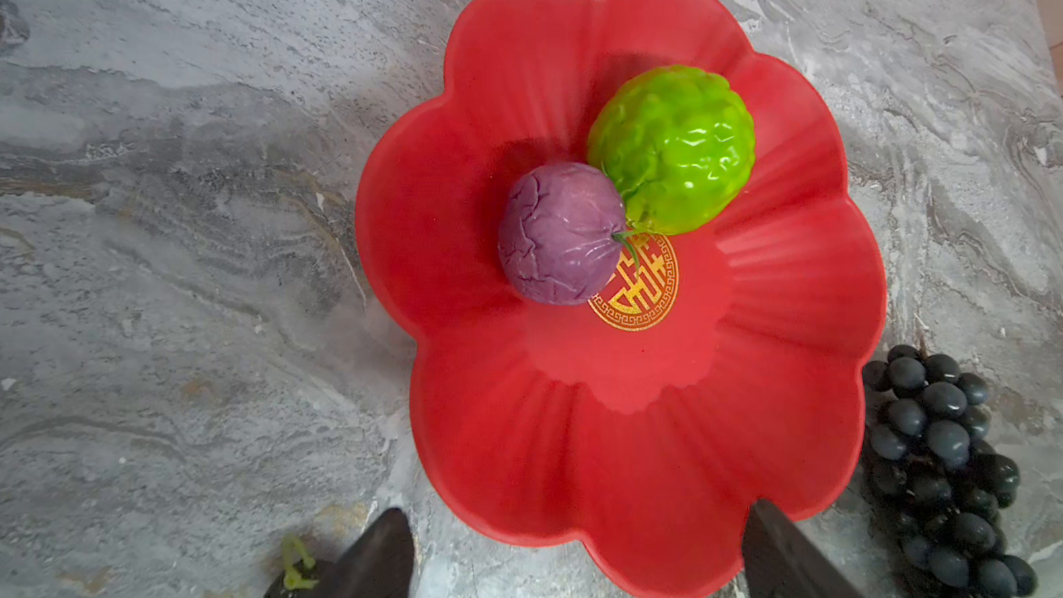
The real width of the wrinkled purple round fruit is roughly 5.0 centimeters.
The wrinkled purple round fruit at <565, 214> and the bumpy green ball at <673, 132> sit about 5.6 centimeters from each other.
